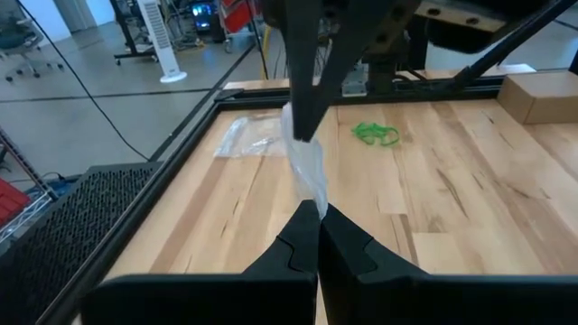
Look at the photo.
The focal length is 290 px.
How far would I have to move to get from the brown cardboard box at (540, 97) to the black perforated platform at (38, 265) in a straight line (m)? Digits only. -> 0.949
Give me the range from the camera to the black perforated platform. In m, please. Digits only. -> 0.563
